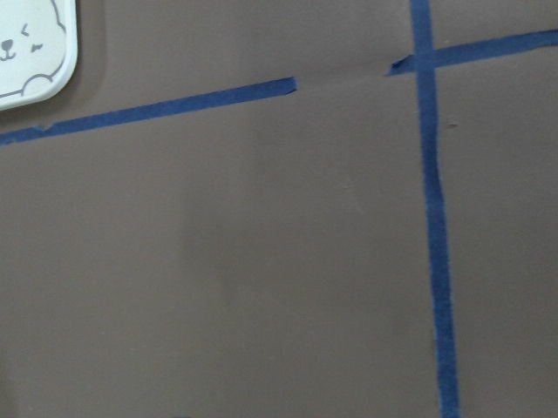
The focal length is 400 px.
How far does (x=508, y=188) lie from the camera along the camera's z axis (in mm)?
208

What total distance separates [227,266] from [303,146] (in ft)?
0.290

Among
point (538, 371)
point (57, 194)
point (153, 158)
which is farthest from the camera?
point (57, 194)

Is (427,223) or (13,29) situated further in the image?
(13,29)

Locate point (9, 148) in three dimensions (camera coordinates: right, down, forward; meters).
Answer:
(-0.209, -0.046, 0.311)

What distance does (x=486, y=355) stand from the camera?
0.208m

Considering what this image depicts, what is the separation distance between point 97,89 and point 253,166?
13.4 centimetres

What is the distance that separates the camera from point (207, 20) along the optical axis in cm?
26.3

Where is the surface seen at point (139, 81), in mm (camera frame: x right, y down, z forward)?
(-96, -87, 277)

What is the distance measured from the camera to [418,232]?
0.220 metres

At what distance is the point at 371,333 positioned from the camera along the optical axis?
8.87 inches

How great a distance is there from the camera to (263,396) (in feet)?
0.796

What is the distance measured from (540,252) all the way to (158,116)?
0.239 m

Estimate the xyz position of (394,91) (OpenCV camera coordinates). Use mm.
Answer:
(64, -65, 226)

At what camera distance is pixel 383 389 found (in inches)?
8.76

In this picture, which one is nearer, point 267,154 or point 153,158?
point 267,154

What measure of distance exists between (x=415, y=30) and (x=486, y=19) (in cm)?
3.6

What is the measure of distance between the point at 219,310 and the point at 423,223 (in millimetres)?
133

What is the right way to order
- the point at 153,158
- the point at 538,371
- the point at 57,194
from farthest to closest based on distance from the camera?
the point at 57,194 > the point at 153,158 > the point at 538,371

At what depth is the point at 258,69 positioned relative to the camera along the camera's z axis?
9.90 inches

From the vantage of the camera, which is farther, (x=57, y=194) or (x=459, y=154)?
(x=57, y=194)

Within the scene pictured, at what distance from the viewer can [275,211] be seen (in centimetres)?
24.5

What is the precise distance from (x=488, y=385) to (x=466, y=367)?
1.4 cm
